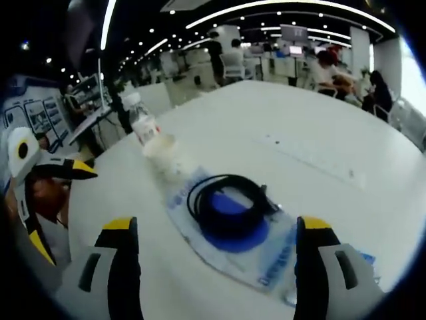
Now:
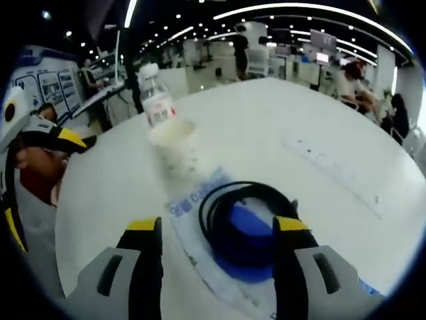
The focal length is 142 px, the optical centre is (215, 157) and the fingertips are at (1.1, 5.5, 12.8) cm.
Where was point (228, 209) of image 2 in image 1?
[209, 197]
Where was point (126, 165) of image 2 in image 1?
[125, 178]
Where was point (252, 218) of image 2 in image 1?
[229, 202]
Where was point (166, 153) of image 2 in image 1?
[157, 162]
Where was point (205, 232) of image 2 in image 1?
[194, 217]
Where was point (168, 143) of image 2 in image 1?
[157, 154]
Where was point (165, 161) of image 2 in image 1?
[157, 168]
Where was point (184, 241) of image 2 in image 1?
[180, 226]
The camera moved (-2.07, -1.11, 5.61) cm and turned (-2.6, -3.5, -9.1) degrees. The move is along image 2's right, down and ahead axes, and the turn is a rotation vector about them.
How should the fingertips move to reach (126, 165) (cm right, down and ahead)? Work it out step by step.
In image 1: (125, 178)
Lens distortion: too large to triangulate
Depth: about 26.0 cm
Right of the camera: about -19.2 cm
Down from the camera: about 1.8 cm
From the fingertips = (right, down, depth) - fingertips = (-19.2, 1.8, 26.0) - (1.1, 5.5, 12.8) = (-20.3, -3.7, 13.2) cm
Between the fingers? no
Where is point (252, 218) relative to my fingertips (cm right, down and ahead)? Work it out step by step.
In image 1: (229, 202)
Lens distortion: too large to triangulate
Depth: about 15.4 cm
Right of the camera: about 4.4 cm
Down from the camera: about 7.3 cm
From the fingertips = (right, down, depth) - fingertips = (4.4, 7.3, 15.4) - (1.1, 5.5, 12.8) = (3.3, 1.8, 2.6) cm
Between the fingers? no
